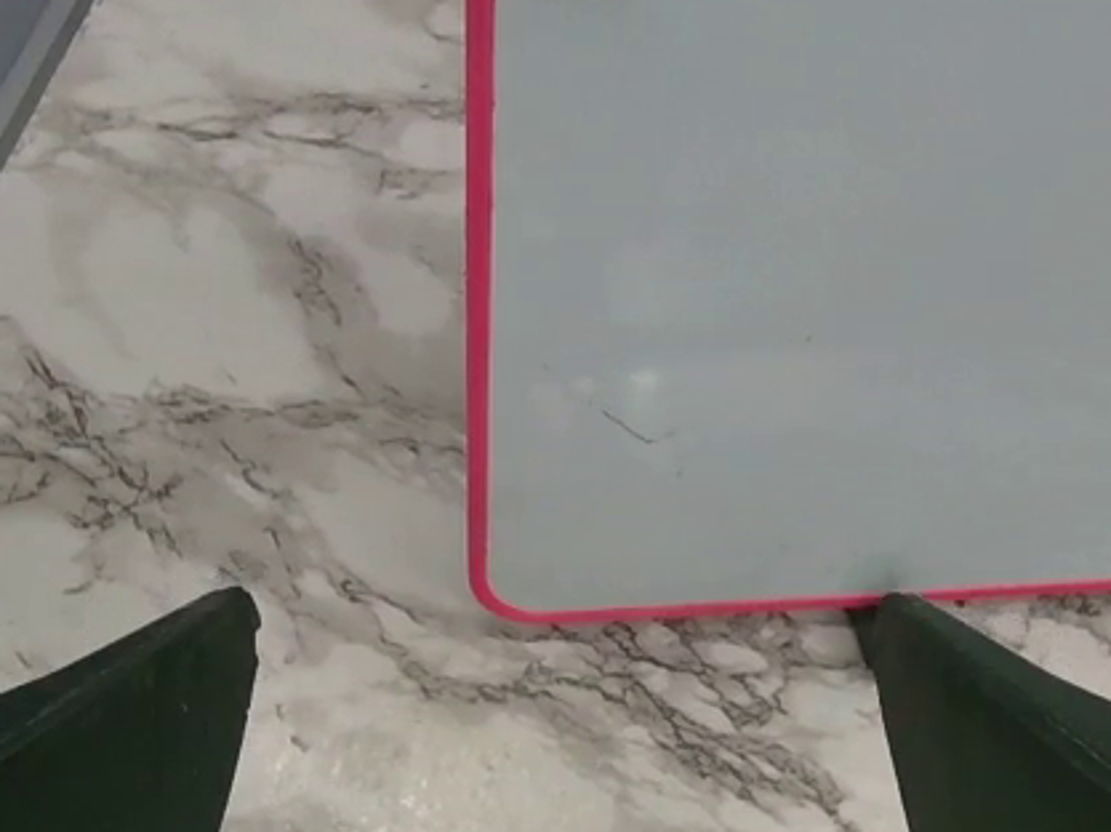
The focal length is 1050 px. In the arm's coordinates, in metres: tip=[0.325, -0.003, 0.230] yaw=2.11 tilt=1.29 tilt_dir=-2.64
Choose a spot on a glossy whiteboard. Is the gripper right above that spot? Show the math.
Glossy whiteboard: at (965, 198)
Where the gripper would land: (488, 800)
Gap right in the image ≈ 0.099 m
Gap up in the image ≈ 0.120 m
Image right, in the arm's axes = (cos(yaw), sin(yaw)) = (cos(2.11), sin(2.11)) = (-0.513, 0.858)
Image up, in the arm's axes = (-sin(yaw), cos(yaw)) = (-0.858, -0.513)
Move = gap right * image right + gap up * image up = 0.099 * (-0.513, 0.858) + 0.120 * (-0.858, -0.513) = (-0.154, 0.023) m
New position = tip + move = (0.325, -0.003) + (-0.154, 0.023) = (0.171, 0.020) m
Length of the move = sqrt((-0.154)^2 + 0.023^2) = 0.156 m
Lined up (within 0.02 m)? 0.156 >= 0.02, so no
